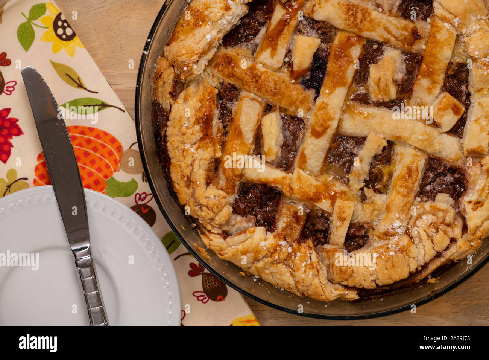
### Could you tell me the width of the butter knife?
1.8 cm

